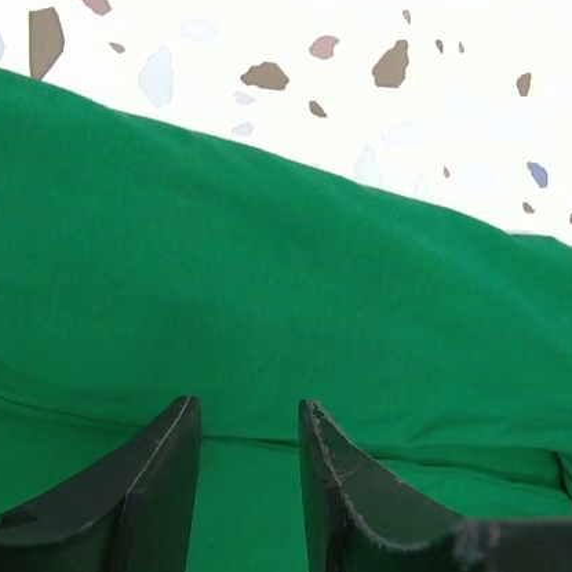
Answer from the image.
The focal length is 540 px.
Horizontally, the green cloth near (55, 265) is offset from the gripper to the left.
